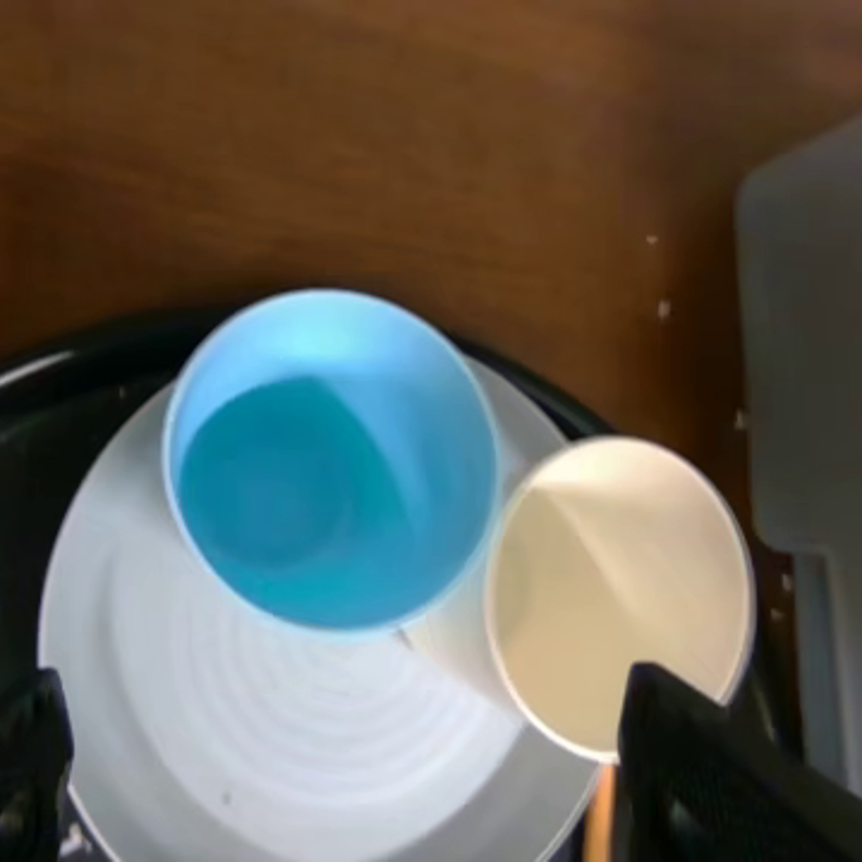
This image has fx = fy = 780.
Tool tip moves 6 cm along its heading. Still short of the white plate at (283, 743) afterwards? Reply YES or NO. Answer: YES
Find the left/right offset of the white plate at (283, 743) relative to the tips of the gripper. In cm, please. Roughly is fine. Answer: 2 cm to the left
how much up/down does the arm need to go, in the end effector's frame, to face the white plate at (283, 743) straight on
In cm, please. Roughly is fine. Answer: 12 cm down
